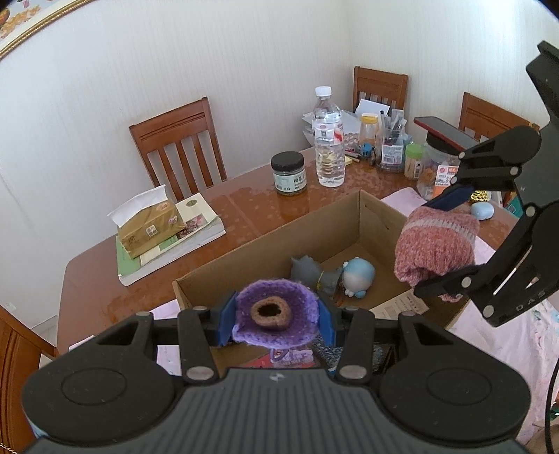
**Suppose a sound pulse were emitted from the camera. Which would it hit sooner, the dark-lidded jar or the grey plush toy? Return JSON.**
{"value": "the grey plush toy"}

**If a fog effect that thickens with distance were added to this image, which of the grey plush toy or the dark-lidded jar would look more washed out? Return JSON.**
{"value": "the dark-lidded jar"}

